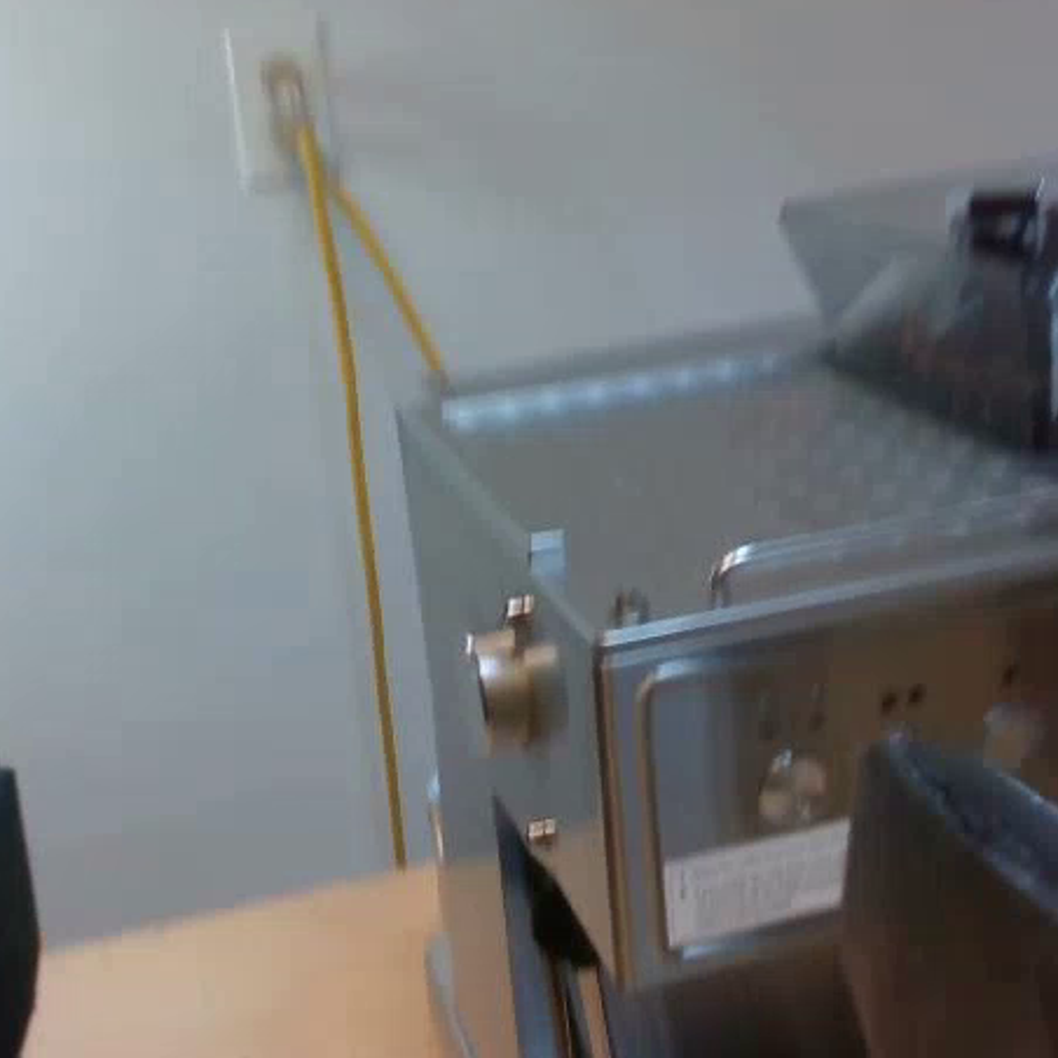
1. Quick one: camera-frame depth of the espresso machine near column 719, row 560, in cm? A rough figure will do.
37 cm
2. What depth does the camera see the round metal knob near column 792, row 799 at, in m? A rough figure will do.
0.36 m
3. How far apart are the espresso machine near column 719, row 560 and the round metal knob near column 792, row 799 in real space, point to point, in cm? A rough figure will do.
6 cm
